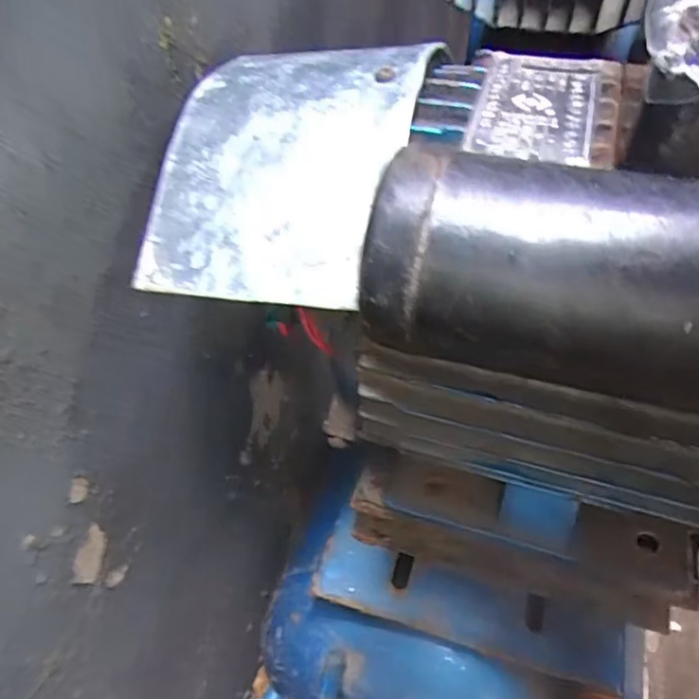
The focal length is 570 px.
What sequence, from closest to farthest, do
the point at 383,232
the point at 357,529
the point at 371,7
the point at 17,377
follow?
the point at 383,232 → the point at 17,377 → the point at 357,529 → the point at 371,7

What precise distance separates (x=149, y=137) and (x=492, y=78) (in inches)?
5.32

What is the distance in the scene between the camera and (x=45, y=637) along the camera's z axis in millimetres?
240

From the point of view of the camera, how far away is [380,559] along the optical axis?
0.312m

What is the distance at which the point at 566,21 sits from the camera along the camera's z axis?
0.303 meters

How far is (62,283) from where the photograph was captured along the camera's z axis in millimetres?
204

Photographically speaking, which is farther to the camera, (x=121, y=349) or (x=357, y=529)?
(x=357, y=529)

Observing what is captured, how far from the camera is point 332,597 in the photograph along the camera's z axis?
30.1 centimetres

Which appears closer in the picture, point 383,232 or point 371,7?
point 383,232

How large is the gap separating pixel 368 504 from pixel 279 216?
0.535 ft

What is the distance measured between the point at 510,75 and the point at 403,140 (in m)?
0.056

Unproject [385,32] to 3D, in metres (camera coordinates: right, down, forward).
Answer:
(0.025, -0.221, 0.398)

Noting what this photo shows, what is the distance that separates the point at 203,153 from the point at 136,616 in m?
0.253

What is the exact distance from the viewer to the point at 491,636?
0.287 metres

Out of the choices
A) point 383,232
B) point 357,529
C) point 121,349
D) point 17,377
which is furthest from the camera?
point 357,529

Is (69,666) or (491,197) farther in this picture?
(69,666)

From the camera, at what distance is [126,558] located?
29.0cm

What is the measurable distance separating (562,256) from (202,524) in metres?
0.314

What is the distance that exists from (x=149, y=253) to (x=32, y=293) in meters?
0.040

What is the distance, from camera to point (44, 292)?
197 millimetres

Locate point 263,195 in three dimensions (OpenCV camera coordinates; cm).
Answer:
(-3.0, -5.4, 19.9)

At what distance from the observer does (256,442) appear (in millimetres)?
441

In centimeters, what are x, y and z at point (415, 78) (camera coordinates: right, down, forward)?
(2.4, -9.8, 20.6)
